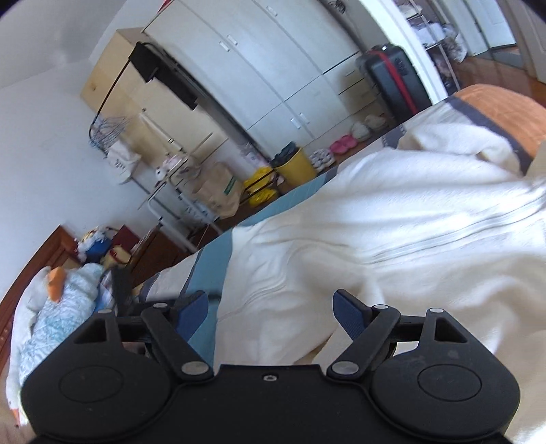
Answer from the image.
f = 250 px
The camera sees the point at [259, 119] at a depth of 1.69 m.
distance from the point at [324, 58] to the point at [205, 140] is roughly 1.11 m
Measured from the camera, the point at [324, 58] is 1.40 m away.
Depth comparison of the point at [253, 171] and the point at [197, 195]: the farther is the point at [253, 171].
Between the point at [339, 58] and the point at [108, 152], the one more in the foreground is the point at [339, 58].
